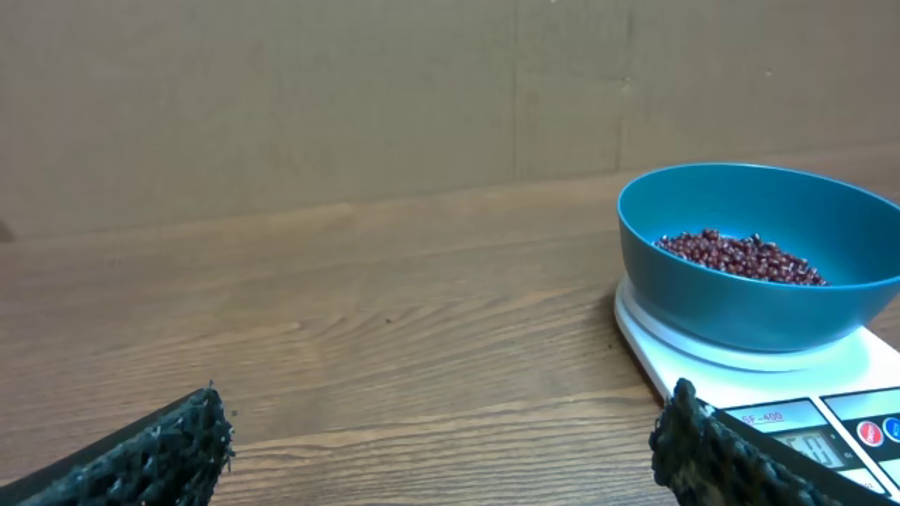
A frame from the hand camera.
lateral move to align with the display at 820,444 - right 196 mm
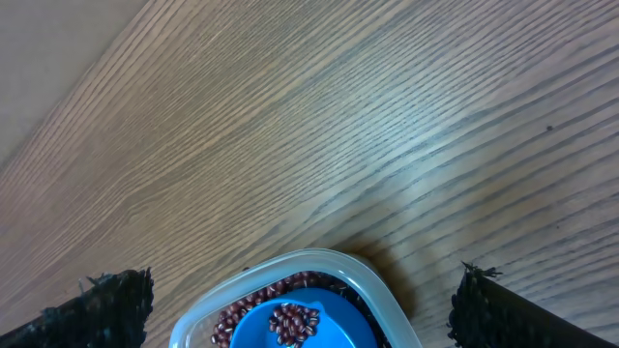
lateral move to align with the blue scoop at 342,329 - right 19 mm
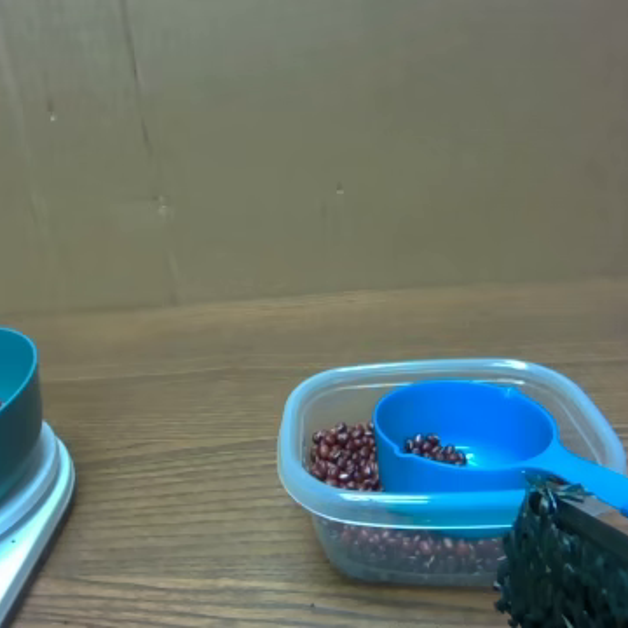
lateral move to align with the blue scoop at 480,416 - right 134 mm
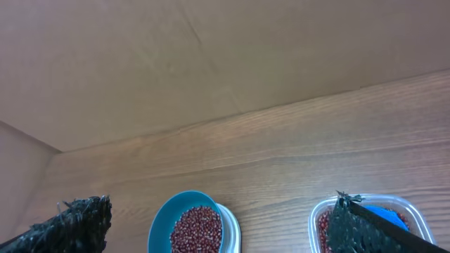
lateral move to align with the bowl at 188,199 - left 78 mm
